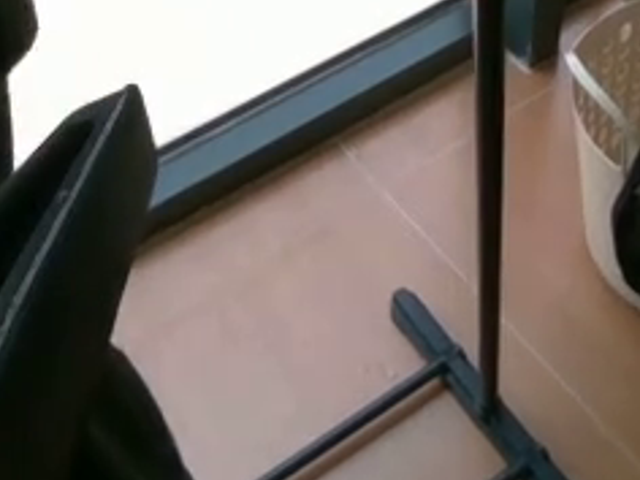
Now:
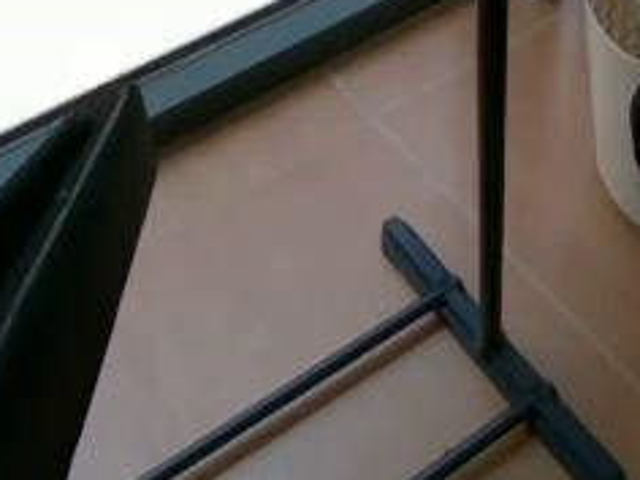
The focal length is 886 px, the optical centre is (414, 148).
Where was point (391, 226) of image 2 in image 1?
[400, 297]
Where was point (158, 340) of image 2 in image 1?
[193, 404]
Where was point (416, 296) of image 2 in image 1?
[423, 364]
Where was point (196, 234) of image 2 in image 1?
[223, 301]
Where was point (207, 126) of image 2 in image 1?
[229, 193]
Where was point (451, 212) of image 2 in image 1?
[454, 282]
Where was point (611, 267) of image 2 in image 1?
[598, 334]
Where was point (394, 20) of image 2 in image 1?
[400, 87]
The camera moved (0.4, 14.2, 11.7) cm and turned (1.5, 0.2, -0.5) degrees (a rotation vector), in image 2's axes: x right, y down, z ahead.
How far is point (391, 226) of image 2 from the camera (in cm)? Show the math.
Match in image 1: (400, 297)
Lens distortion: small
With the camera's turn undone = (400, 297) rotated by (-1.5, -0.2, 0.5) degrees = (395, 321)
Shift in y = 321 - 226 = 95 px
Pixels from centre = 321 - 148 = 173 px
Depth = (focal length * move down - pixels from centre * move ahead) / shift = (886 * 14.2 - 173 * 11.7) / 95 = (12581.2 - 2024.1) / 95 = 10557.1 / 95 = 111.1 cm
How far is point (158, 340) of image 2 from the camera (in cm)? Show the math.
Match in image 1: (193, 404)
Lens distortion: small
With the camera's turn undone = (193, 404) rotated by (-1.5, -0.2, 0.5) degrees = (186, 428)
Shift in y = 428 - 340 = 88 px
Pixels from centre = 428 - 148 = 280 px
Depth = (focal length * move down - pixels from centre * move ahead) / shift = (886 * 14.2 - 280 * 11.7) / 88 = (12581.2 - 3276) / 88 = 9305.2 / 88 = 105.7 cm
